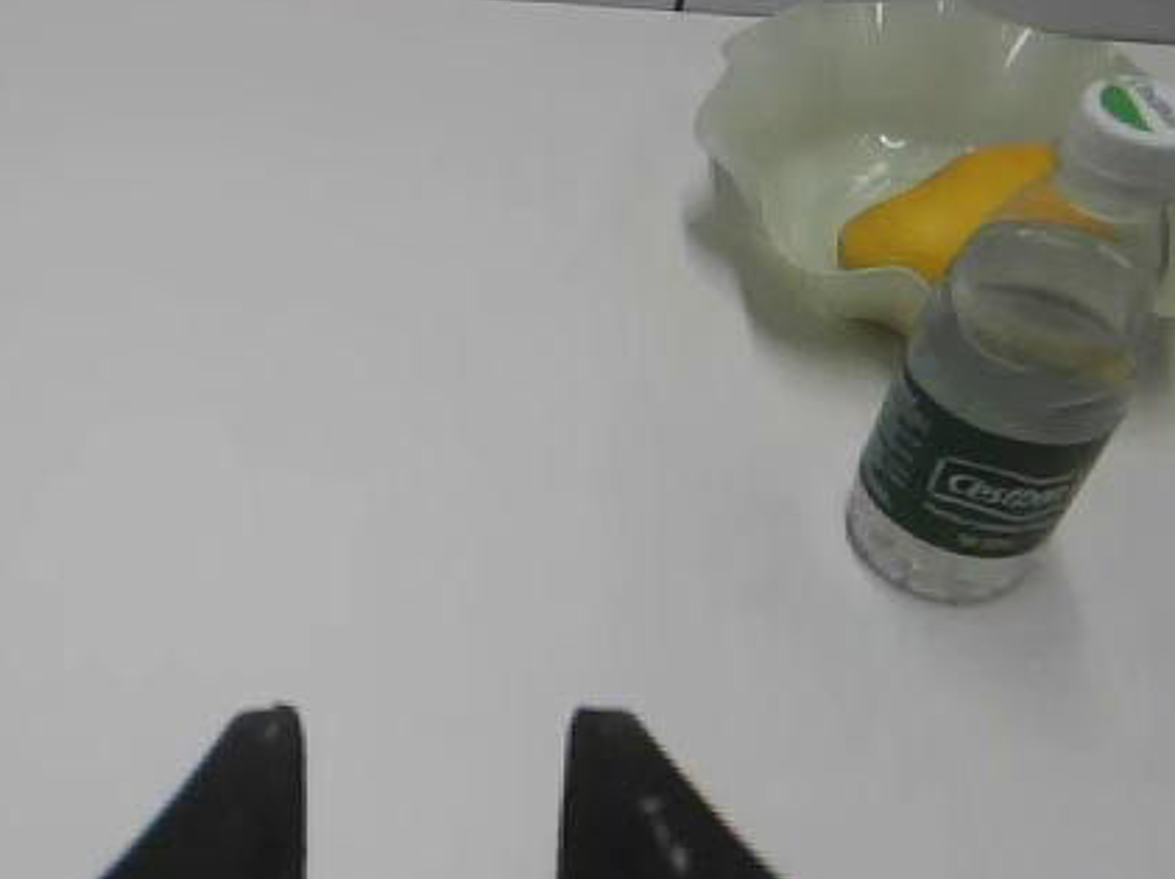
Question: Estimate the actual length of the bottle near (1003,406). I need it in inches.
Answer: 6.7 in

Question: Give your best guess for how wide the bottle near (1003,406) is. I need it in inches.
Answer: 2.3 in

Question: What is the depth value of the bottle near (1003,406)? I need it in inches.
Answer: 15.2 in

